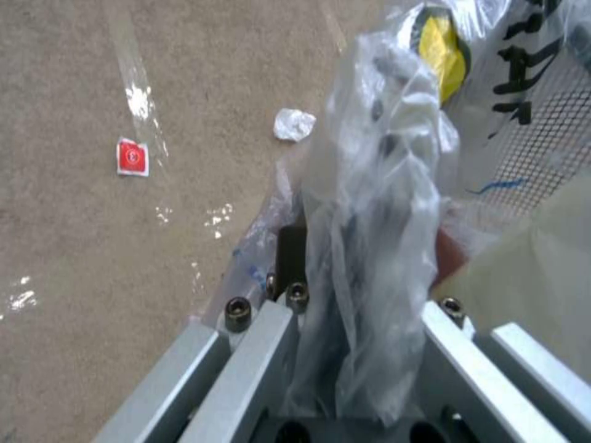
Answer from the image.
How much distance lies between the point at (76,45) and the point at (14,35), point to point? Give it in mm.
roughly 80mm
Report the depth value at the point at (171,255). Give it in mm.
roughly 480mm
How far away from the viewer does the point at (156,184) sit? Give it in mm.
roughly 506mm
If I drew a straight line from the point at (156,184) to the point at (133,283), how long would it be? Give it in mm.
roughly 131mm
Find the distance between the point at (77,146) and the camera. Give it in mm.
roughly 473mm
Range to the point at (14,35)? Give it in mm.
roughly 486mm
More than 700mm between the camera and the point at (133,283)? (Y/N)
N
